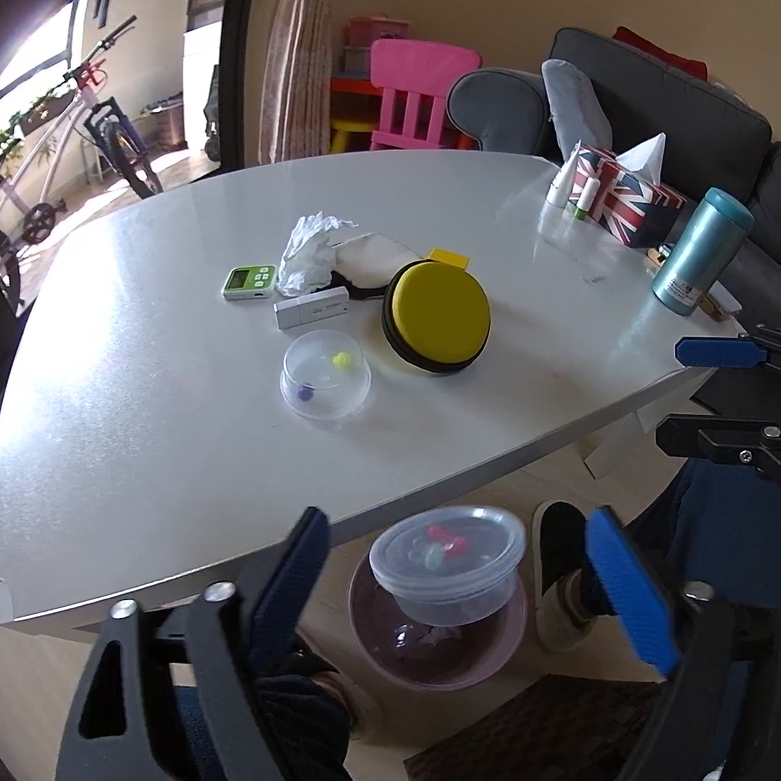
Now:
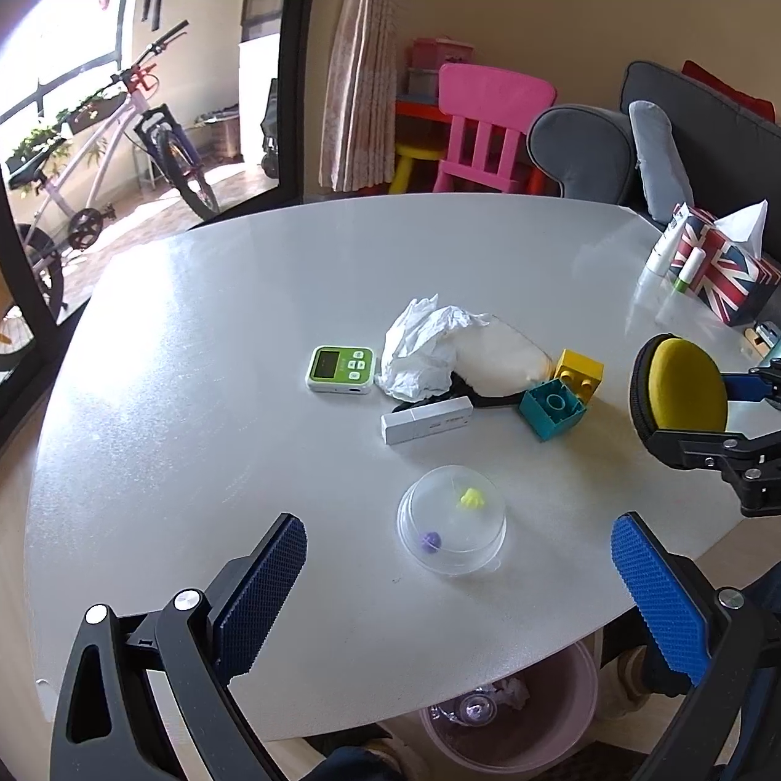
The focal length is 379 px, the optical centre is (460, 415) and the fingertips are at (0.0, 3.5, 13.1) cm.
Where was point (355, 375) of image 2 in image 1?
[260, 283]
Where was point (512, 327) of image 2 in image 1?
[393, 239]
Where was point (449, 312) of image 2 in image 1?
[327, 220]
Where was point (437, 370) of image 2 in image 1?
[319, 268]
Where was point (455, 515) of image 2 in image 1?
[327, 372]
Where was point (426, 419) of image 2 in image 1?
[308, 303]
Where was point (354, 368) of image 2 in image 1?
[259, 279]
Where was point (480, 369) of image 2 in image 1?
[358, 268]
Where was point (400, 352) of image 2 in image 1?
[289, 255]
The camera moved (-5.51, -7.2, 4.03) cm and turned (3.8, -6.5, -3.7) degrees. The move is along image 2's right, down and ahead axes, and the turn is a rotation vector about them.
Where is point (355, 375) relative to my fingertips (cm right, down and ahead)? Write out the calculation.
In image 1: (260, 283)
Lens distortion: too large to triangulate
Depth ≈ 24.9 cm
Right of the camera ≈ -7.1 cm
Down from the camera ≈ -2.7 cm
From the fingertips = (right, down, depth) - fingertips = (-7.1, -2.7, 24.9) - (0.0, 3.5, 13.1) = (-7.1, -6.2, 11.8) cm
Between the fingers? no
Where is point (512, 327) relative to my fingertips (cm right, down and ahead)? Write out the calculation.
In image 1: (393, 239)
Lens distortion: too large to triangulate
Depth ≈ 29.1 cm
Right of the camera ≈ 4.1 cm
Down from the camera ≈ -6.9 cm
From the fingertips = (right, down, depth) - fingertips = (4.1, -6.9, 29.1) - (0.0, 3.5, 13.1) = (4.1, -10.4, 16.0) cm
Between the fingers? no
